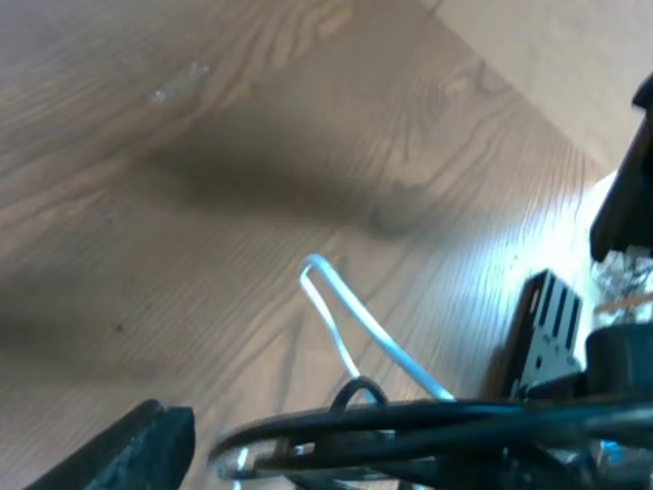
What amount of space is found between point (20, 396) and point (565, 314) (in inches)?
20.60

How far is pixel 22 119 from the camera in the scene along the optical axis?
386 millimetres

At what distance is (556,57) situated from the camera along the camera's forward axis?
78.6cm

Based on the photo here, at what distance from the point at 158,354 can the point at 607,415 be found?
1.054 feet

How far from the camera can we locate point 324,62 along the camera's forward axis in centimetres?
61.7

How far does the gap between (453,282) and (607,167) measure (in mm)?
500

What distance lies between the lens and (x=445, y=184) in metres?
0.611

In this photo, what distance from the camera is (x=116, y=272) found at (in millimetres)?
361

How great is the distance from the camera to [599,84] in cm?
78.0

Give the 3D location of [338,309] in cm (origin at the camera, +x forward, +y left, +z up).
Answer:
(44.1, -1.1, -5.7)

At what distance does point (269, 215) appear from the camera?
0.456m

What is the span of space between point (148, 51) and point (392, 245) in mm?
305

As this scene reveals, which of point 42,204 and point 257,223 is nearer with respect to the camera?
point 42,204

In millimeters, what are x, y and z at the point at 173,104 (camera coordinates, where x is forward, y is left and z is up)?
(468, 143, 131)

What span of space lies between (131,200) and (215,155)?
0.095 meters

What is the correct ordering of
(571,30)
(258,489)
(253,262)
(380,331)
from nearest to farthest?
(258,489), (253,262), (380,331), (571,30)

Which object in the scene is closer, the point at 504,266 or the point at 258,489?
the point at 258,489

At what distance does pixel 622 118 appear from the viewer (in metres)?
0.794

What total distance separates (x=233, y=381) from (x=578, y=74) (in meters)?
0.722

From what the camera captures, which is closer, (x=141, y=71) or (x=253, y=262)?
(x=253, y=262)

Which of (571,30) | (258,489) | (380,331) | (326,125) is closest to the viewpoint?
(258,489)

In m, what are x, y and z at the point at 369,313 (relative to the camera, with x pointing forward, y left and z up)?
(0.456, -0.039, -0.062)

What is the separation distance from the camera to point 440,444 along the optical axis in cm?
8.4
